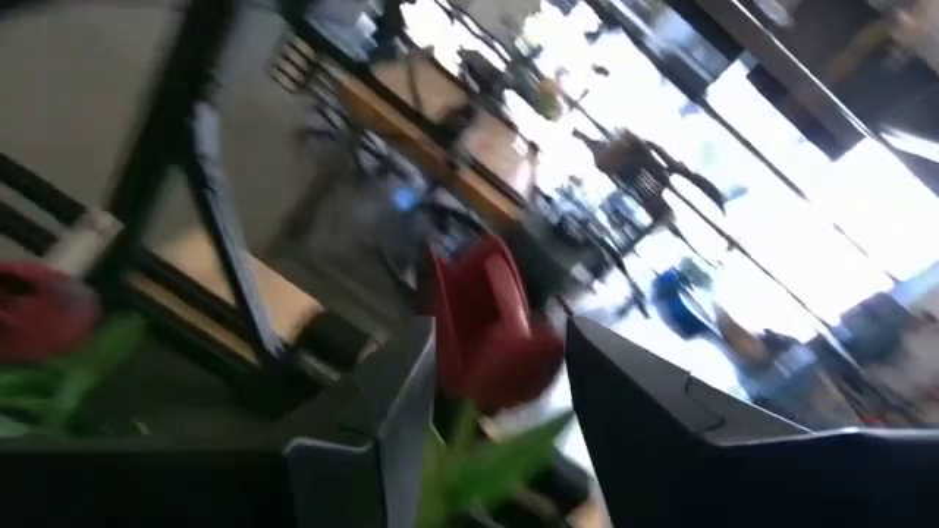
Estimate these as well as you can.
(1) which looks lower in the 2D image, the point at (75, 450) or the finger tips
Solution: The point at (75, 450) is lower in the 2D image.
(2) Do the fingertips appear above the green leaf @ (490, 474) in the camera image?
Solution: Yes.
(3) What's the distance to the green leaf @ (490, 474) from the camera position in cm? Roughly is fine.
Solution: 23 cm or so.
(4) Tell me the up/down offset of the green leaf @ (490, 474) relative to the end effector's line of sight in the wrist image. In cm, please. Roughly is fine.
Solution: Looks like 12 cm down.
